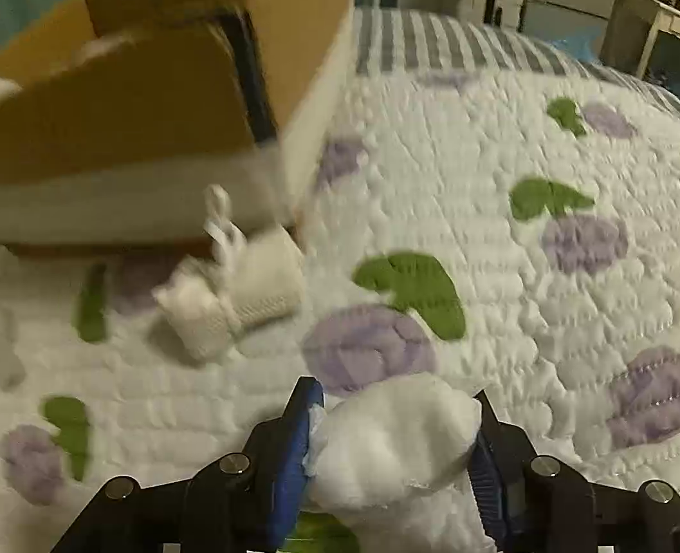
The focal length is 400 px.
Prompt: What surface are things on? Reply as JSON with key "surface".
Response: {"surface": "quilted bedspread"}

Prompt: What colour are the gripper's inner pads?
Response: The gripper's inner pads are blue.

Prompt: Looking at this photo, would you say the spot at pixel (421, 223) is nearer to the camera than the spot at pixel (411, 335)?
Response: No.

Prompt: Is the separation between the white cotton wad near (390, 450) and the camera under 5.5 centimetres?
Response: No.

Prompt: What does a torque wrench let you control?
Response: It lets you control how tightly a bolt or nut is turned.

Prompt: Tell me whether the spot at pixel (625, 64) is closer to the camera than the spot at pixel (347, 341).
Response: No.

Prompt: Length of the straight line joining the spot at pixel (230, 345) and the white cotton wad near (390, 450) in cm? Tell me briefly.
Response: About 8.6 centimetres.

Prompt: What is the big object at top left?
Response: an open cardboard box

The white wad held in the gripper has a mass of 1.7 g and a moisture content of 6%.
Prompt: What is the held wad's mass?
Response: 1.7 g

